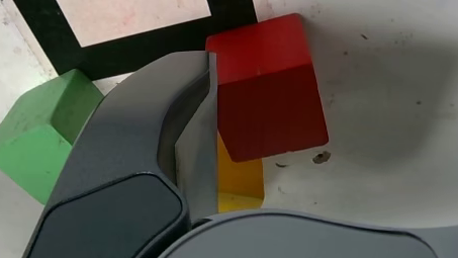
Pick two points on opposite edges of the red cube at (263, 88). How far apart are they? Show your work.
True size ≈ 5.3 cm
Endpoints: (249, 25), (278, 153)
Size in the image = √((278 - 249)² + (153 - 25)²) = 131 px
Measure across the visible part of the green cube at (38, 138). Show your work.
True size ≈ 5.6 cm
Endpoints: (13, 179), (80, 72)
Size in the image = √((80 - 13)² + (179 - 72)²) = 126 px
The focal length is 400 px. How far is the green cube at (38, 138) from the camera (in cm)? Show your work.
Distance = focal length · true size / size in the image = 400 · 5.6 / 126 = 17.8 cm
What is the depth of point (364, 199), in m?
0.23
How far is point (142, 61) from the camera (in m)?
0.18
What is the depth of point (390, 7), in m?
0.16
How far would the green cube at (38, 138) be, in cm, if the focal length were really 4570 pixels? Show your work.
Distance = focal length · true size / size in the image = 4570 · 5.6 / 126 = 203.1 cm
